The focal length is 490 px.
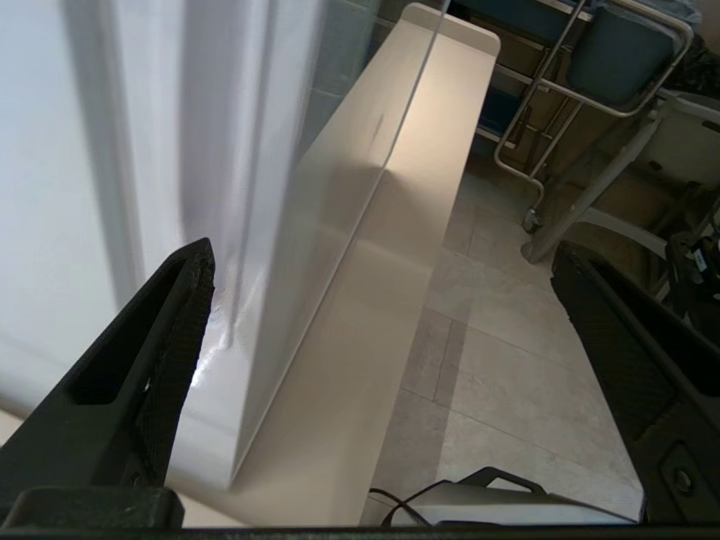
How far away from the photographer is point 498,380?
1.543m

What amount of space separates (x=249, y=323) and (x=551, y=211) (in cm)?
198.9

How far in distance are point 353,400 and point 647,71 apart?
5.256 feet

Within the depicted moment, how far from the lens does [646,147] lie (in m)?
1.625

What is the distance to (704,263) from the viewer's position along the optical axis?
63.8 cm

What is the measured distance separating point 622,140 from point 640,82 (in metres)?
0.205

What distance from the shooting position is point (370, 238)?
47.9cm

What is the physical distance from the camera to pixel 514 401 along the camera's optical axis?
4.969 ft

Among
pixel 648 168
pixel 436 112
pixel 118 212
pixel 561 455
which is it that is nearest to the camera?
pixel 118 212

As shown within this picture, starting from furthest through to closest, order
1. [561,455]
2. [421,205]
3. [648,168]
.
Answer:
[648,168] > [561,455] > [421,205]

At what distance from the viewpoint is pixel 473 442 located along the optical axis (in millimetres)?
1382

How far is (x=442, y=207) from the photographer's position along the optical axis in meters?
0.544

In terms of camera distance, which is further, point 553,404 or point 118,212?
point 553,404

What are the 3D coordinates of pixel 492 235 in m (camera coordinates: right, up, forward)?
(0.529, 0.140, 1.975)

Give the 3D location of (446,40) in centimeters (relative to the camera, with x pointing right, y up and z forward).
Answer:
(14.8, 39.4, 84.3)

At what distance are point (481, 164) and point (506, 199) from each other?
219 millimetres

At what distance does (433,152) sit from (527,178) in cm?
149.6

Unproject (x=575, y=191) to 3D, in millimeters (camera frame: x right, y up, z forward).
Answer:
(832, 303, 1908)

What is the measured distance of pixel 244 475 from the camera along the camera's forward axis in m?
0.306

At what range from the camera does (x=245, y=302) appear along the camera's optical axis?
0.164 meters

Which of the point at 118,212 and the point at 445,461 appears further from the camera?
the point at 445,461

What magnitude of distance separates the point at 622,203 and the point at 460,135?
1.485 m

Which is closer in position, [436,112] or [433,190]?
[433,190]
